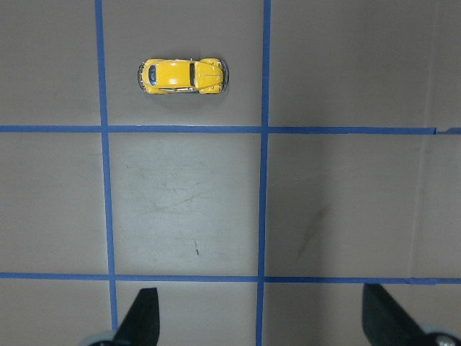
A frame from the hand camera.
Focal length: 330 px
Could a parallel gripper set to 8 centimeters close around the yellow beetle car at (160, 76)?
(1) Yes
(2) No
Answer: (1) Yes
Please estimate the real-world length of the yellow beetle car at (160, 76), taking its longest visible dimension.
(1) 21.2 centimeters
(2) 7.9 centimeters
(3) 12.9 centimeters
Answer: (3) 12.9 centimeters
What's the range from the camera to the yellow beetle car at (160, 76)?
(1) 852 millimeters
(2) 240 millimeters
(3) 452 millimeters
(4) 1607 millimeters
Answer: (3) 452 millimeters
